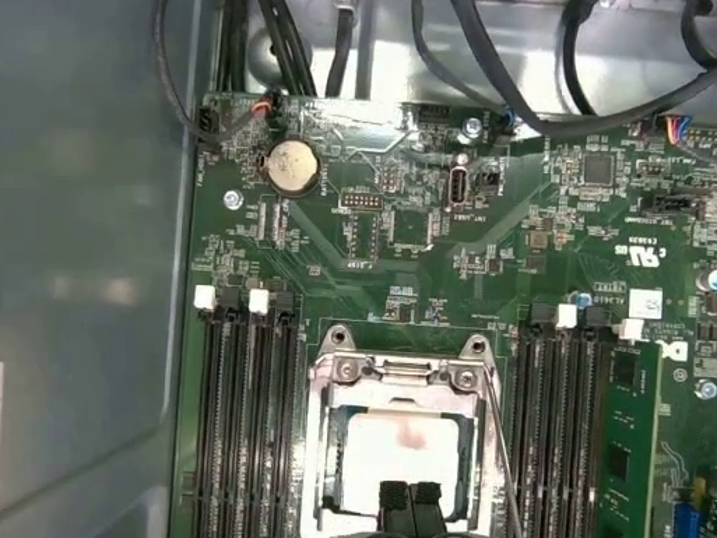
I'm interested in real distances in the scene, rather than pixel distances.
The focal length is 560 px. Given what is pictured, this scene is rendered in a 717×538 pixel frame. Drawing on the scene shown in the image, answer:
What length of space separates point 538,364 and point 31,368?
0.559ft

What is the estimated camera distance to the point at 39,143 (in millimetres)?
130

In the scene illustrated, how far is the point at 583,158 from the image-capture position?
0.729ft

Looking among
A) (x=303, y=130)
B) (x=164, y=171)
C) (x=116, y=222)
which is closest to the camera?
(x=116, y=222)

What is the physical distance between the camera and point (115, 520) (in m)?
0.182

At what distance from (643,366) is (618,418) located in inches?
0.94

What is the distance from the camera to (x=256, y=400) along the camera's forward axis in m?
0.220

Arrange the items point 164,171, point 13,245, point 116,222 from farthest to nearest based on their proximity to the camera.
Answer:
point 164,171 → point 116,222 → point 13,245

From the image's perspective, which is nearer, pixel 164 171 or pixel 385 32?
pixel 164 171

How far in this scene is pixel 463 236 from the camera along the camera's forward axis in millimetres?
222

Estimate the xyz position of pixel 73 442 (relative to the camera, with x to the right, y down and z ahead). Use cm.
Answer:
(-7.9, 4.8, 15.4)

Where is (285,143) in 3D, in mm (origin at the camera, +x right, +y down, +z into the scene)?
(-28, -49, 221)

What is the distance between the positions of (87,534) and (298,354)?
0.093 m

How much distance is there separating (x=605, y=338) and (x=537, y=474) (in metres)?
0.060

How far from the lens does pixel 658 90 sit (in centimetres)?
23.5

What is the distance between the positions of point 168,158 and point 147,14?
0.048 m

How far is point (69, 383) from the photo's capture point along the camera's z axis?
5.92 inches

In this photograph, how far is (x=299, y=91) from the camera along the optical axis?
0.238 metres

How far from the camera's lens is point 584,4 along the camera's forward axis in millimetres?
228

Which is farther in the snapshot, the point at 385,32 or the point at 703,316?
the point at 385,32

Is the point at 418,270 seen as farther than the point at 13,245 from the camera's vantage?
Yes

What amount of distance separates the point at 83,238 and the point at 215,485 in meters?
0.117

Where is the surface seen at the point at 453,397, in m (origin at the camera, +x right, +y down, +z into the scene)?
(0.037, 0.050, 0.211)
